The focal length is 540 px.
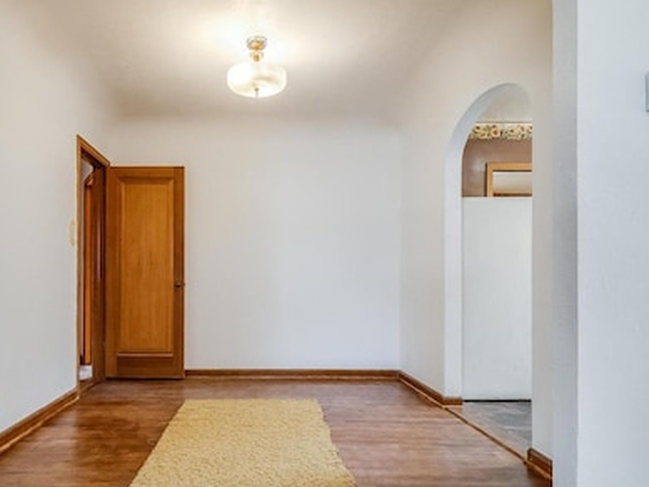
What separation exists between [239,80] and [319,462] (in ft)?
8.04

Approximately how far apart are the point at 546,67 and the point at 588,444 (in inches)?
78.4

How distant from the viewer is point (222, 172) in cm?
562

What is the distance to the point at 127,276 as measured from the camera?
5.35 metres

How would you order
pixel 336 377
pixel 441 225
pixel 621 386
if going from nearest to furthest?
pixel 621 386 < pixel 441 225 < pixel 336 377

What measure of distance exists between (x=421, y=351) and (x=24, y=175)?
3619 millimetres

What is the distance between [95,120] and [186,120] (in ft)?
3.20

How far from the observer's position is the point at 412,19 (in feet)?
11.7

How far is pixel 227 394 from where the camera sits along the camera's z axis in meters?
4.71

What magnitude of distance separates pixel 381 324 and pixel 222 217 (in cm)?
201

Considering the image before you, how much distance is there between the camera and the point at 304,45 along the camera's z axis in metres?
3.87

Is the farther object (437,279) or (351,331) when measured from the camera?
(351,331)

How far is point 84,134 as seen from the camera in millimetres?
4487

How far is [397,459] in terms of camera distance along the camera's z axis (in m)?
3.10

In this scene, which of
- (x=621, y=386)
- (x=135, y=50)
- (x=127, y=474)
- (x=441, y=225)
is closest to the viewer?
(x=621, y=386)

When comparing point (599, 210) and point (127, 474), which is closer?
point (599, 210)

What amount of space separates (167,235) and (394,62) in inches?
109

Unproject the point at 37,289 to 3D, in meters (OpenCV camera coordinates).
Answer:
(-2.00, 0.32, 3.52)

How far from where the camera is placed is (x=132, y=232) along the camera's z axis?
17.7 ft

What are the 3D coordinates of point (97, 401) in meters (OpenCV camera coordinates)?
(-1.92, 1.33, 4.31)

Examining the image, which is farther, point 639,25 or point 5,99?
point 5,99

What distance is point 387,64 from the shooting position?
14.3ft

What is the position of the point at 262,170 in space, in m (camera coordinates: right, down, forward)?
(-0.67, -0.77, 5.68)
